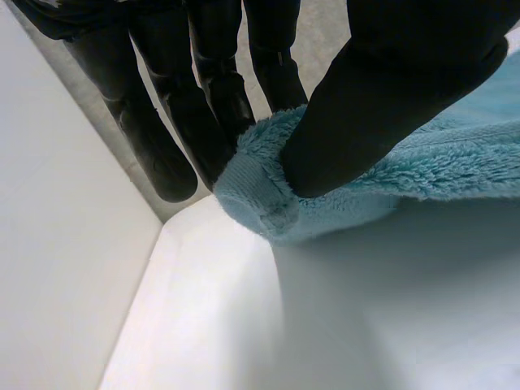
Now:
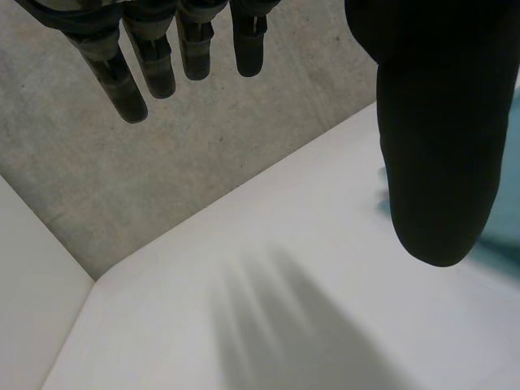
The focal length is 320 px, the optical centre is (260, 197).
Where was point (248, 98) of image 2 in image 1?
[312, 60]
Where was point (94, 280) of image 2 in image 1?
[163, 223]
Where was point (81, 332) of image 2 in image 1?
[159, 261]
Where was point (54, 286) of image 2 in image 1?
[134, 222]
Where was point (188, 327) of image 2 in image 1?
[262, 258]
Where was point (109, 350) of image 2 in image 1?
[189, 274]
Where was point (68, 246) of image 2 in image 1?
[141, 191]
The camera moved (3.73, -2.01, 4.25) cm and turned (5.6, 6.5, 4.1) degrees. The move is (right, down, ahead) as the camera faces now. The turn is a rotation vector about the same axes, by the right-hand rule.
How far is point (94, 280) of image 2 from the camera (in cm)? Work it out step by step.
In image 1: (163, 223)
Lens distortion: small
Without the rotation = (163, 223) rotated by (-5.6, -6.5, -4.1) degrees = (123, 265)
Shift in x = 123 - 94 = 29 px
Pixels from centre = 123 - 260 = -137 px
Depth = (focal length * move right - pixels from centre * move ahead) / shift = (320 * 3.73 - (-137) * 4.25) / 29 = (1193.6 - (-582.25)) / 29 = 1775.85 / 29 = 61.2 cm
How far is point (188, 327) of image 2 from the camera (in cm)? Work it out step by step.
In image 1: (262, 258)
Lens distortion: small
Without the rotation = (262, 258) rotated by (-5.6, -6.5, -4.1) degrees = (231, 293)
Shift in x = 231 - 188 = 43 px
Pixels from centre = 231 - 260 = -29 px
Depth = (focal length * move right - pixels from centre * move ahead) / shift = (320 * 3.73 - (-29) * 4.25) / 43 = (1193.6 - (-123.25)) / 43 = 1316.85 / 43 = 30.6 cm
